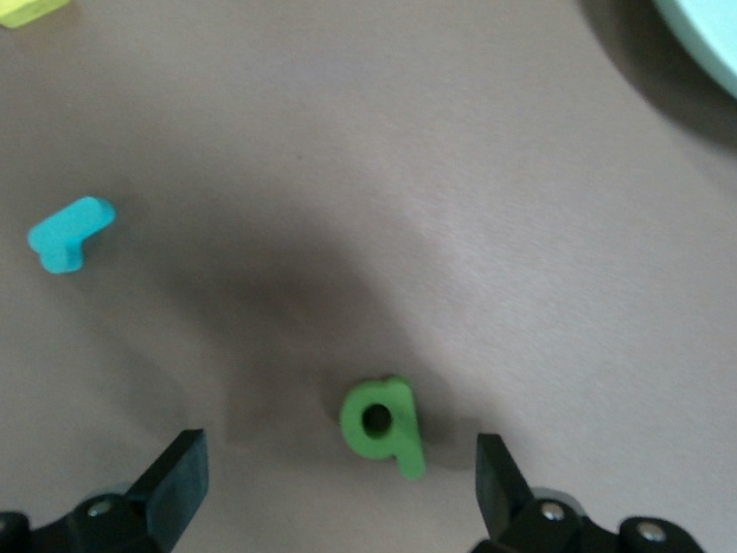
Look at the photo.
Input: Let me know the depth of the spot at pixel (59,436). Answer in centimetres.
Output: 15.6 centimetres
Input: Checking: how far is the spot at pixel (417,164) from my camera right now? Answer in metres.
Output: 0.150 metres
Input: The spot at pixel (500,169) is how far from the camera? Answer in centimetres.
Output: 15.0 centimetres
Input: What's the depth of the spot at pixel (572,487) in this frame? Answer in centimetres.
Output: 15.8 centimetres
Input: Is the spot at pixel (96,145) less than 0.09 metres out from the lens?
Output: no
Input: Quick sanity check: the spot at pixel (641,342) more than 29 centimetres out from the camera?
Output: no
